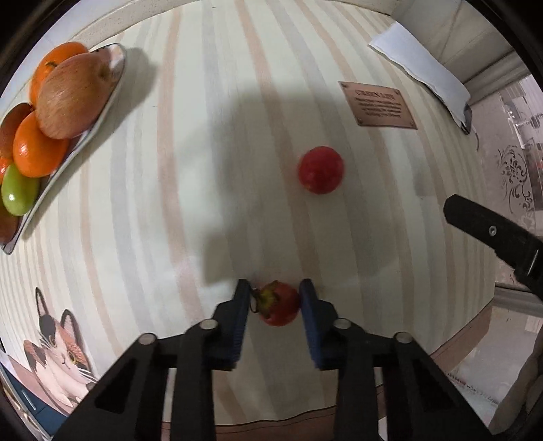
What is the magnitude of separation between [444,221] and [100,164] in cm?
33.1

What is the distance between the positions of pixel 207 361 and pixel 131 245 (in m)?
0.116

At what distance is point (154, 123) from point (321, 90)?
0.148 m

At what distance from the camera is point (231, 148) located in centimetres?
14.2

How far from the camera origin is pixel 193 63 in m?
0.140

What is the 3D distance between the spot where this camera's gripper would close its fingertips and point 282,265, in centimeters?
1.8

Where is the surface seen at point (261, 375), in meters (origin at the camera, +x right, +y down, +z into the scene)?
(-0.009, 0.117, 0.139)

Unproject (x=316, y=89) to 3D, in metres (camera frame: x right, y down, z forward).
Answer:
(0.038, -0.125, 0.152)

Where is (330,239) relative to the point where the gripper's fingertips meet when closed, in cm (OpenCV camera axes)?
(4.2, -2.8, 1.7)

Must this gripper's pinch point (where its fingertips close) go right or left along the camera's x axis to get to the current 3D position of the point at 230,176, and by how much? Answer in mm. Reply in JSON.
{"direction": "left", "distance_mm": 30}

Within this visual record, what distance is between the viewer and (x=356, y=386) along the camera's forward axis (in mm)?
45

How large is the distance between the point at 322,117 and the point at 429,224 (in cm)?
13.8

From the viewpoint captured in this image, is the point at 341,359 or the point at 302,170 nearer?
the point at 341,359

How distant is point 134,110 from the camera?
0.439ft

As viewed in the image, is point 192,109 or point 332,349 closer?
point 332,349

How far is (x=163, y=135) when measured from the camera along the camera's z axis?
13.7cm

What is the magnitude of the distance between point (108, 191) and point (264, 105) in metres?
0.147

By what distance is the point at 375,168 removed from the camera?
0.507 feet

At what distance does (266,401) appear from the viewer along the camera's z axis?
13.8cm

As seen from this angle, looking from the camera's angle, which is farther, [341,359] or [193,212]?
[193,212]

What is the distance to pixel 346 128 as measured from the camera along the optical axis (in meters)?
0.153

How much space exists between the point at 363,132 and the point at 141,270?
21.4cm

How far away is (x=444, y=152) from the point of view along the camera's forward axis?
6.47 inches

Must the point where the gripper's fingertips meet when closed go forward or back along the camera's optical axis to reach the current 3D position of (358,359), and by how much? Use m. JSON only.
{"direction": "back", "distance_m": 0.074}

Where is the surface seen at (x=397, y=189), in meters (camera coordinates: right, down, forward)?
(0.109, -0.036, 0.157)
